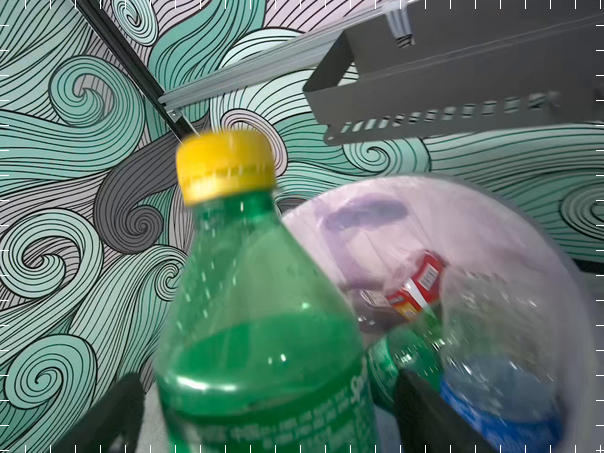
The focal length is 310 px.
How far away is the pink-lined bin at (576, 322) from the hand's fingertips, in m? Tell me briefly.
Close to 0.172m.
